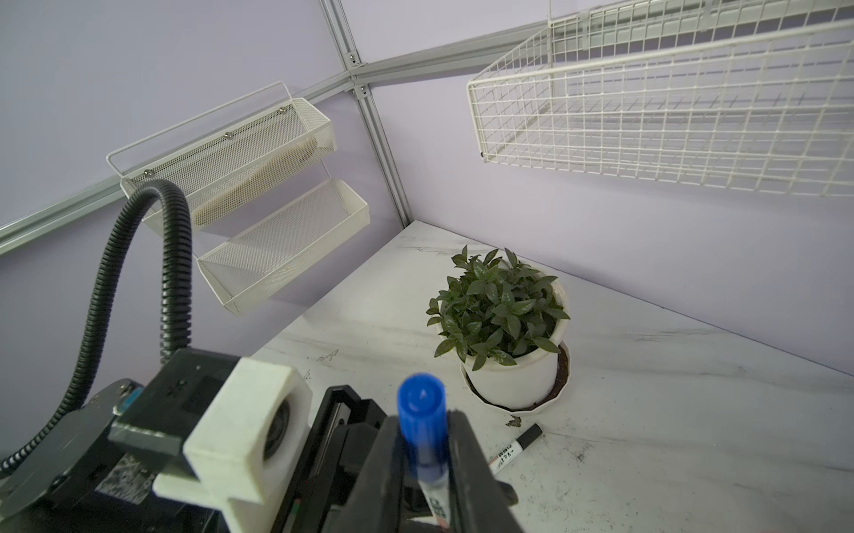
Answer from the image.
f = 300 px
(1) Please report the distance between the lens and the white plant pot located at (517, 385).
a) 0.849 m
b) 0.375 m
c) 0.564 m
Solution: b
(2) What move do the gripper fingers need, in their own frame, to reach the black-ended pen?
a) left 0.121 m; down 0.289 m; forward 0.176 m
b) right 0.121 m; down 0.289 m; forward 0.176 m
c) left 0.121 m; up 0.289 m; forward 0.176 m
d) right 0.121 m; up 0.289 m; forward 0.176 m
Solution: b
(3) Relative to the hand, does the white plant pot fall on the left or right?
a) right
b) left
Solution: a
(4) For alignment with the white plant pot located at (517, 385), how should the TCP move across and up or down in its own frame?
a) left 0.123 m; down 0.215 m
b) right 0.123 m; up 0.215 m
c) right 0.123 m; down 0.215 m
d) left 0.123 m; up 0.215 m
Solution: c
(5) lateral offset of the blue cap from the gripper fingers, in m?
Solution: Right 0.001 m.
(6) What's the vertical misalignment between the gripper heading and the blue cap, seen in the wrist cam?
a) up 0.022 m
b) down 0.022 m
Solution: a
